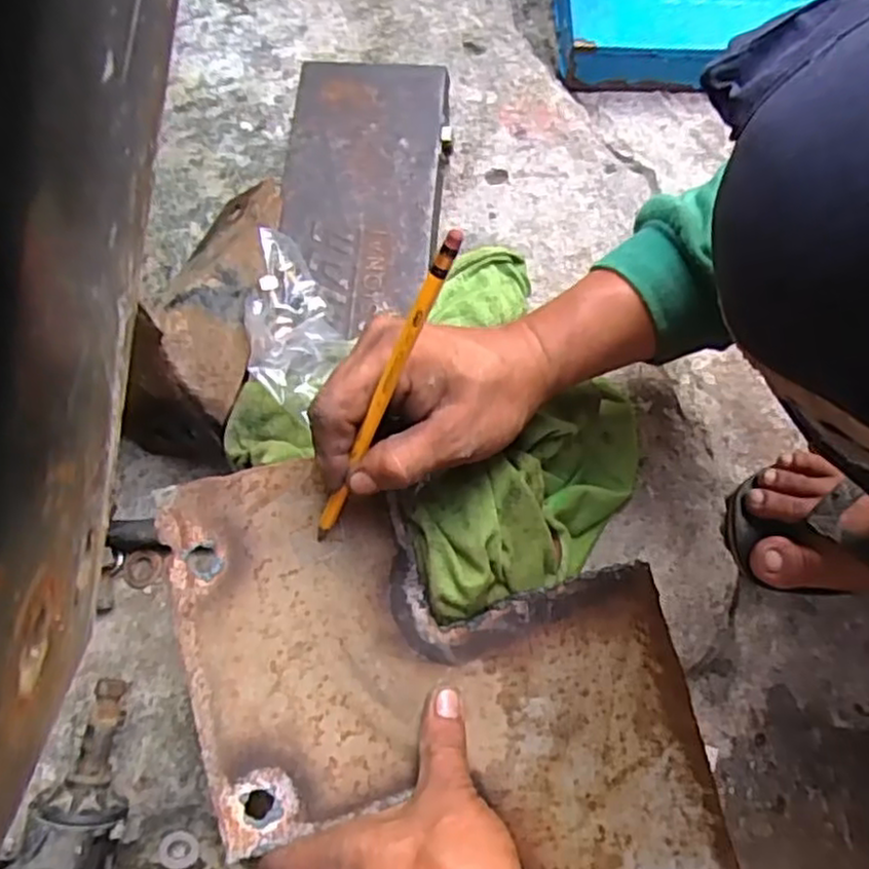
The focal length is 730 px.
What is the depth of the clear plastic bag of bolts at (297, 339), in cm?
43.2
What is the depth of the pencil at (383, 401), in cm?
33.8
